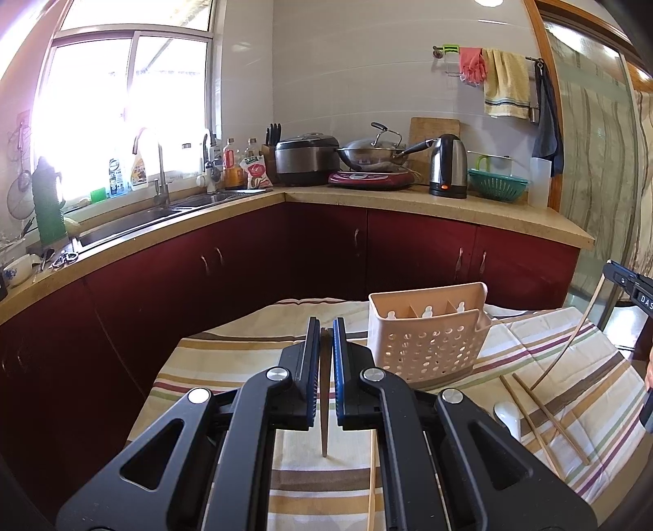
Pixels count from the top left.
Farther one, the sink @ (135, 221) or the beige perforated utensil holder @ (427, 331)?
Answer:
The sink lies farther out.
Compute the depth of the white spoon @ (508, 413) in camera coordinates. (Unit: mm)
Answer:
I'd estimate 238 millimetres.
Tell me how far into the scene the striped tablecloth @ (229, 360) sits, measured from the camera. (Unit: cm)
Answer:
39.7 centimetres.
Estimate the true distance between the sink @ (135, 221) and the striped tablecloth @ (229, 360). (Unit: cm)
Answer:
They're about 78.6 centimetres apart.
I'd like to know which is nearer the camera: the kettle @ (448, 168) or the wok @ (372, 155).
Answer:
The kettle is nearer the lens.
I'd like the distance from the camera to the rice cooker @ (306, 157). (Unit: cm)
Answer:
The rice cooker @ (306, 157) sits about 102.3 centimetres away.
